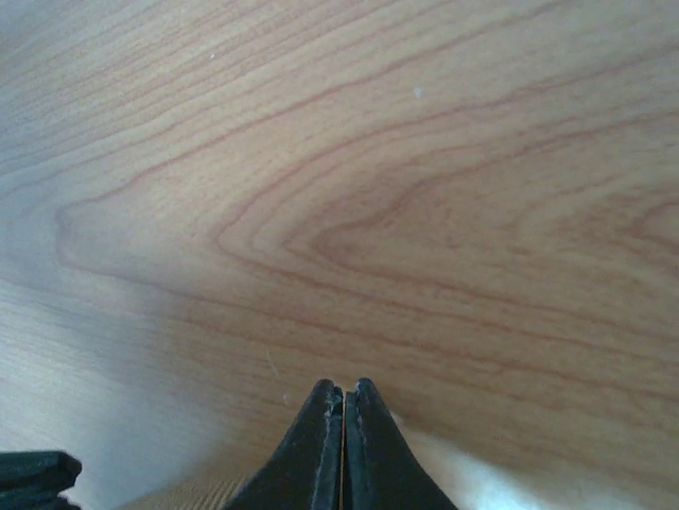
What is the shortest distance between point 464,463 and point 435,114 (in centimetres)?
7.5

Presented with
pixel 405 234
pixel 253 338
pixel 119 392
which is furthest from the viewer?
pixel 119 392

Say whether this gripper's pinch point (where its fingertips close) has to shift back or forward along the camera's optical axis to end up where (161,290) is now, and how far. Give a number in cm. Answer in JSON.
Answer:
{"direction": "forward", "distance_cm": 4.1}

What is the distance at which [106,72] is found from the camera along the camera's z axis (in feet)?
0.46

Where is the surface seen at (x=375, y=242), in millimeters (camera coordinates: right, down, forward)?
(8, -2, 95)

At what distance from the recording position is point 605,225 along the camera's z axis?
7.2cm

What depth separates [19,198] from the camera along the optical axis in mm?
179

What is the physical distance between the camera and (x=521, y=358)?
8.2 centimetres

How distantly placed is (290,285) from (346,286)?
17mm

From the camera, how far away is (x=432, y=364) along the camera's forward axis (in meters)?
0.09

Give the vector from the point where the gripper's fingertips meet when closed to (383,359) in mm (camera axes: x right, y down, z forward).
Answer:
(9, -8, 2)

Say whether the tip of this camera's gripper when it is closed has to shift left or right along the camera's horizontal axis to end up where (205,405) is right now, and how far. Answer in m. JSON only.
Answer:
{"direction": "left", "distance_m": 0.044}

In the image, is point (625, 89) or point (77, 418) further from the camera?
point (77, 418)

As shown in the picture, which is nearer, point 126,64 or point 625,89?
point 625,89

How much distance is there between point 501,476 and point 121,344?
13.1 cm

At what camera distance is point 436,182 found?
87mm

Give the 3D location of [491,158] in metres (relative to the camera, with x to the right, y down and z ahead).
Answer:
(0.030, -0.018, 0.081)

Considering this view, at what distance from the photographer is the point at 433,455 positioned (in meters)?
0.09

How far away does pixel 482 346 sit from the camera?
85 millimetres

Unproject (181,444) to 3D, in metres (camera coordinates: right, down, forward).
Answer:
(-0.053, 0.064, 0.139)

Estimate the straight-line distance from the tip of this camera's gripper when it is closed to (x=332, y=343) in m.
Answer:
0.01

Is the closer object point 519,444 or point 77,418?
point 519,444

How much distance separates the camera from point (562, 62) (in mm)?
73

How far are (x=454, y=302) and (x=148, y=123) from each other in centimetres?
10.9

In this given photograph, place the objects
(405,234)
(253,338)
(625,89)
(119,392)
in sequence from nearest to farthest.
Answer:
(625,89), (405,234), (253,338), (119,392)

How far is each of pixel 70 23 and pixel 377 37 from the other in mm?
125
